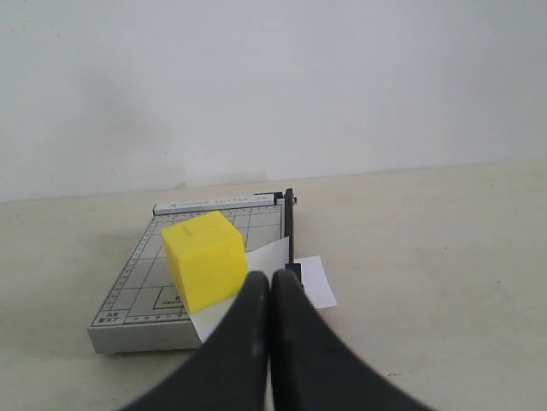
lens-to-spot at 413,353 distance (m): 0.363
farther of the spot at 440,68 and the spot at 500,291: spot at 440,68
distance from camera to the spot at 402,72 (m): 0.614
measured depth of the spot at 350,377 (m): 0.068
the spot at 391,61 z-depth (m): 0.608
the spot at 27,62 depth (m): 0.661
